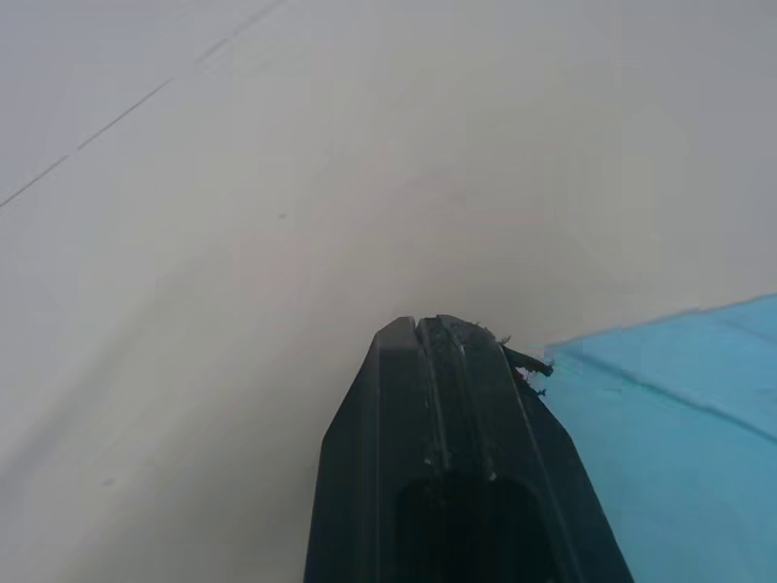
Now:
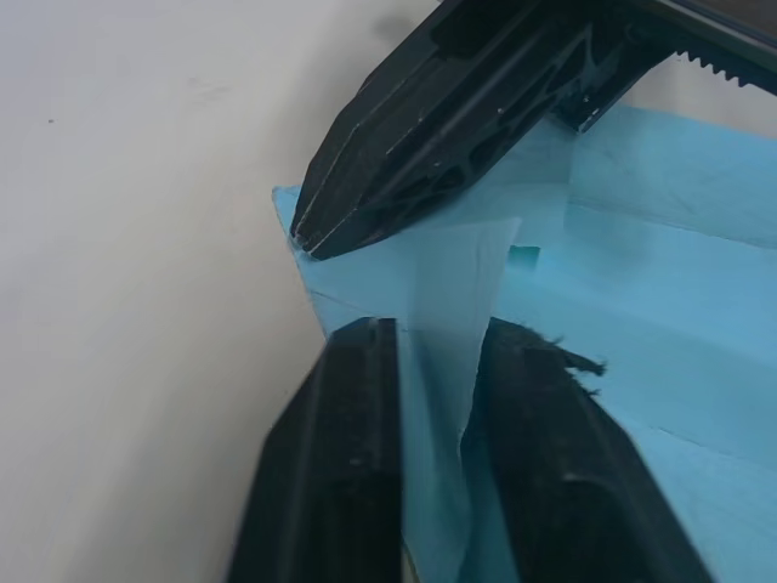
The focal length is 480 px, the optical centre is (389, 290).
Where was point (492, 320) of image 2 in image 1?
moved
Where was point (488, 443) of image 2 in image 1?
on the gripper
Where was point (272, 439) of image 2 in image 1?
on the gripper
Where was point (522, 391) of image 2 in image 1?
on the gripper
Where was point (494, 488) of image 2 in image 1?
on the gripper
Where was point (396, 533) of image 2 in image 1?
on the gripper
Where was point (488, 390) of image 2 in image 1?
on the gripper
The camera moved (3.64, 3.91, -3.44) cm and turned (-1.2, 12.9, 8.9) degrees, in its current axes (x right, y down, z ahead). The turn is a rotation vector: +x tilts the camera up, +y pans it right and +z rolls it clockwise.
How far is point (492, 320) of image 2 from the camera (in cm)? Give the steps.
Match in image 1: it moved, so can't triangulate
Depth ≈ 9.1 cm
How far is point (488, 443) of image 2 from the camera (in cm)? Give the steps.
Match in image 1: it moves with the camera, so can't triangulate
Depth ≈ 7.4 cm
